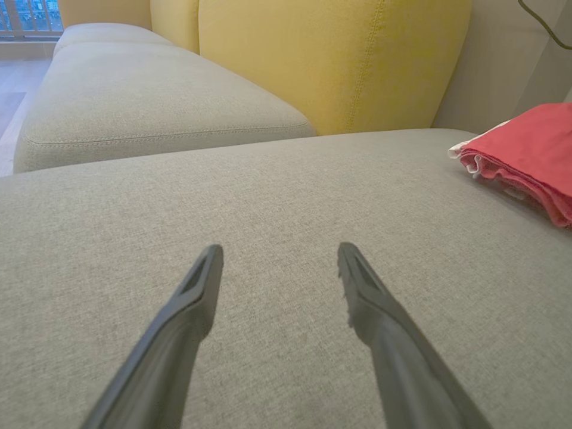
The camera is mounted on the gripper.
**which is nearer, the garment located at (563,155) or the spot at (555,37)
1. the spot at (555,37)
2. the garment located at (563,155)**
2

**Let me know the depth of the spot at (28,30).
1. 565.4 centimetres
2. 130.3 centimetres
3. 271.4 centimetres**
3

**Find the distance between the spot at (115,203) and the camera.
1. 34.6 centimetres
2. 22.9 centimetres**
2

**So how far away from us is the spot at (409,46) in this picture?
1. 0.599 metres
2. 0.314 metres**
1

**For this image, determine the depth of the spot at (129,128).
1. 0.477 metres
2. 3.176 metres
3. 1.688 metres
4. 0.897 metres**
1

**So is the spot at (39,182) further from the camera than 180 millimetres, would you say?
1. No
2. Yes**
2

